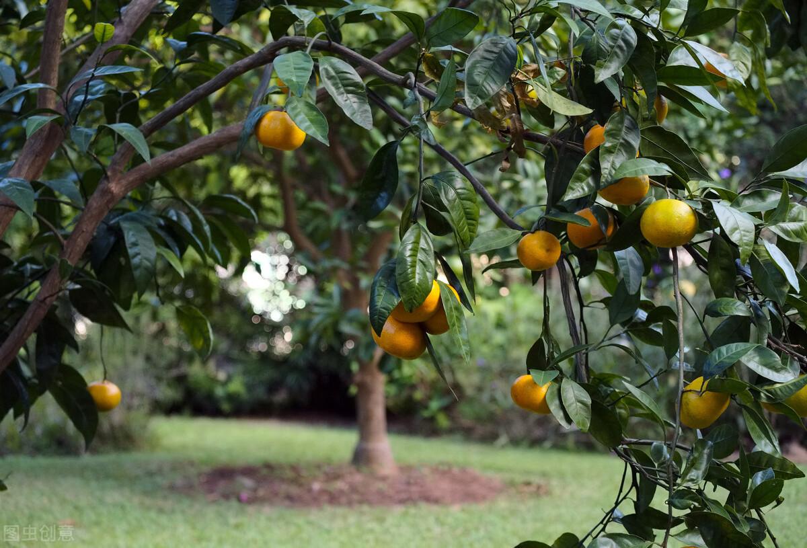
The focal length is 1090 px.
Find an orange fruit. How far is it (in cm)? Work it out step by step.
Pixel: (669, 222)
Edges: (639, 224), (697, 222)
Size in pixels = √((697 − 639)² + (224 − 222)²) = 58 px
True size ≈ 6.6 cm
Distance from the camera = focal length × true size ÷ size in pixels = 1090 × 6.6 ÷ 58 = 124.0 cm
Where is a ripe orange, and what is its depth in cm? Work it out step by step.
Pixel: (401, 339)
Edges: (370, 330), (425, 346)
Size in pixels = √((425 − 370)² + (346 − 330)²) = 57 px
True size ≈ 6.9 cm
Distance from the camera = focal length × true size ÷ size in pixels = 1090 × 6.9 ÷ 57 = 131.9 cm
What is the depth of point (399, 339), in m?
1.292
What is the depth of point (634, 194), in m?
1.290
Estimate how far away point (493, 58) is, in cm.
128.4
